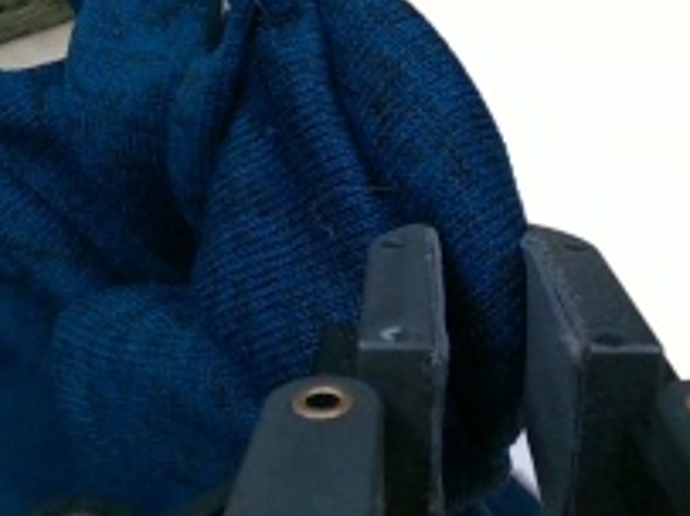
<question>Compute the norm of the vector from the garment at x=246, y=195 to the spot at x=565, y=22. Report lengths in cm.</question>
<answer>Approximately 29.9 centimeters</answer>
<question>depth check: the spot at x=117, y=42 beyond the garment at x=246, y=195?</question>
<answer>Yes</answer>
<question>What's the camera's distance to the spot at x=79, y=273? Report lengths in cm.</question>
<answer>Approximately 13.6 centimeters</answer>
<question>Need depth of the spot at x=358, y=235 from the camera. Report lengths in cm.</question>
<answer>Approximately 9.7 centimeters</answer>
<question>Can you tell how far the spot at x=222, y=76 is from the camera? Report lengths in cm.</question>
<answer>Approximately 10.6 centimeters</answer>
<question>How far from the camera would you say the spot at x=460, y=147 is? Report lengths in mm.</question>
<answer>Approximately 95 millimeters</answer>
